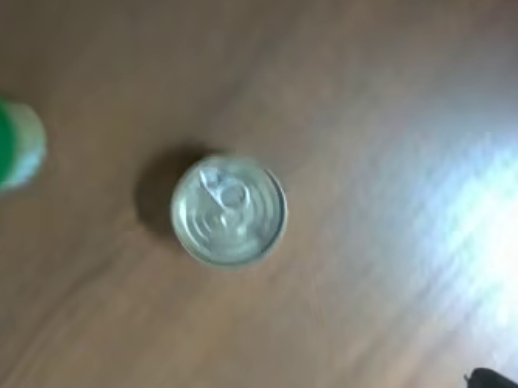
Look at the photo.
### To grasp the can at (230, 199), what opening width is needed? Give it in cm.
7.6

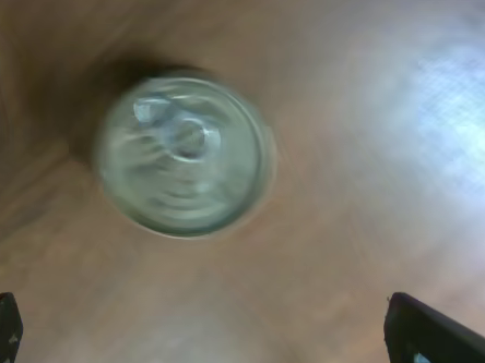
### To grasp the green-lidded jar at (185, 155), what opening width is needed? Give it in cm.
7.5

